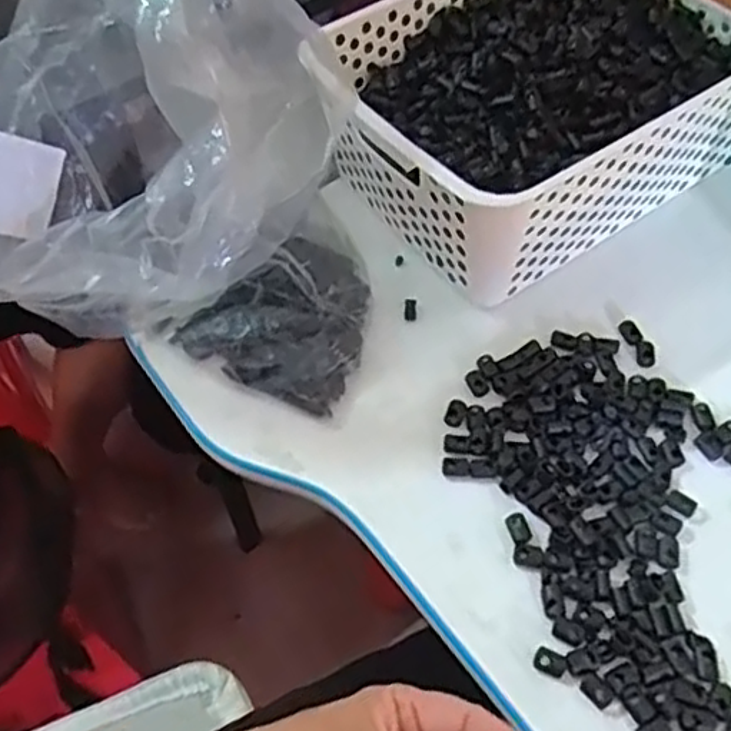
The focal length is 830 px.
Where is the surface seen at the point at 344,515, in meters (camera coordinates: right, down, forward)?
(-0.012, 0.082, 0.467)

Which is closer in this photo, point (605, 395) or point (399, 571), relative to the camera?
point (399, 571)

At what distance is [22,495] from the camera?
0.769m

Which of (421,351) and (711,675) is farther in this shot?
(421,351)

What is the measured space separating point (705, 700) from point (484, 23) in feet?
1.491

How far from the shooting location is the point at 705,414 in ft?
1.612

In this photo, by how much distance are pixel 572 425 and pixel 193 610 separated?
0.829 m

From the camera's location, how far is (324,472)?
481mm

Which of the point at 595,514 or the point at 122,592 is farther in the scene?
the point at 122,592

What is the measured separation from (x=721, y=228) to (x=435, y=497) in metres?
0.292

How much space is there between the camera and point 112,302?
45.2 cm

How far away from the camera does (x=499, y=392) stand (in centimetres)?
50.1

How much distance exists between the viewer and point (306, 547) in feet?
3.779

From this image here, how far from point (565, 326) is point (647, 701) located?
221mm

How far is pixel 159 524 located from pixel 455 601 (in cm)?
80.8

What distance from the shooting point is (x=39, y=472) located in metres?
0.781

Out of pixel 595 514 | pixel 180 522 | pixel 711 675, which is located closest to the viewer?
pixel 711 675

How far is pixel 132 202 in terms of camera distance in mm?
433

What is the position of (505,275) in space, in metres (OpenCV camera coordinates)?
(0.088, -0.057, 0.522)

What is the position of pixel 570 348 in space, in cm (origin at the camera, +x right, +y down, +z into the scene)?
(12.7, -1.1, 52.1)

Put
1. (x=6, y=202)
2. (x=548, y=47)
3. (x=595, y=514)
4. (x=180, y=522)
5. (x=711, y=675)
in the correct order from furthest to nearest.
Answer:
1. (x=180, y=522)
2. (x=548, y=47)
3. (x=6, y=202)
4. (x=595, y=514)
5. (x=711, y=675)

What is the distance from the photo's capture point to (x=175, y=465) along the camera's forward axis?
113.5cm

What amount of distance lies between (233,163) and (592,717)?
0.316 meters
